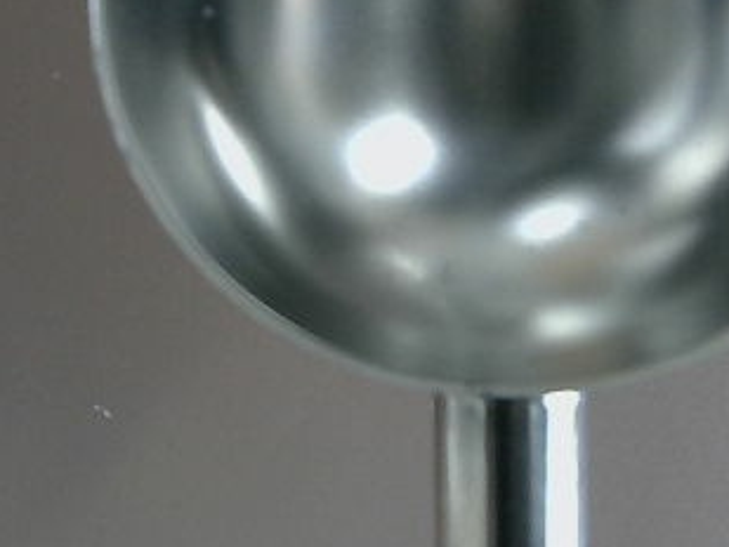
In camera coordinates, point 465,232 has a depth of 11 cm.
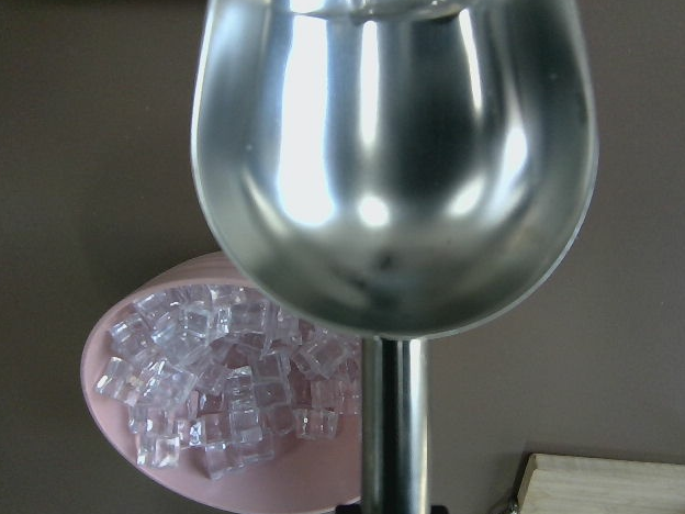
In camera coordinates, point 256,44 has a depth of 13 cm.
